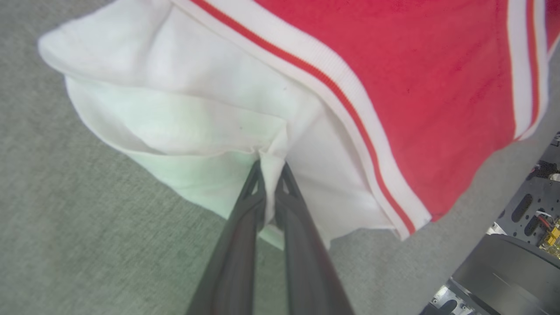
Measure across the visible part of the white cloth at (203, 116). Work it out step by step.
Physical size: about 16.5 cm
Endpoints: (61, 26), (380, 228)
Size in pixels = sqrt((380 - 61)^2 + (228 - 26)^2) = 378 px
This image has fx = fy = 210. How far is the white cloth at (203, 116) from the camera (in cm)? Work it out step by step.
Depth = focal length * physical size / size in pixels = 210 * 16.5 / 378 = 9.2 cm
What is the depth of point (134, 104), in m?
0.083
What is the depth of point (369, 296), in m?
0.117
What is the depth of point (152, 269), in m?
0.095
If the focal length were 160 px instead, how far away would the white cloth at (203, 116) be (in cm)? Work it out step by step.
Depth = focal length * physical size / size in pixels = 160 * 16.5 / 378 = 7.0 cm
